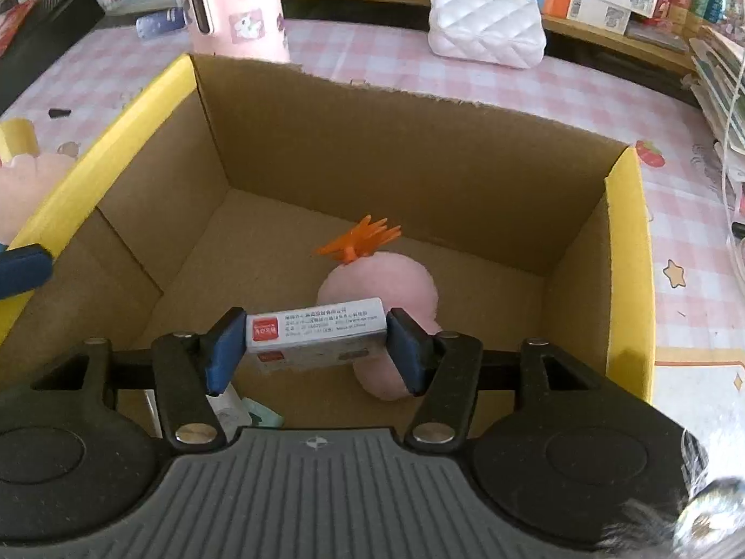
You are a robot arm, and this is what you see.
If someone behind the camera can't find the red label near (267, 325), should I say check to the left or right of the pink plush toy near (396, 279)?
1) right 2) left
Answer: 2)
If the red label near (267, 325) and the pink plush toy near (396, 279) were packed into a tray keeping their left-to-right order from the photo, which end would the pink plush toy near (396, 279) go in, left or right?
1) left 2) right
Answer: 2)
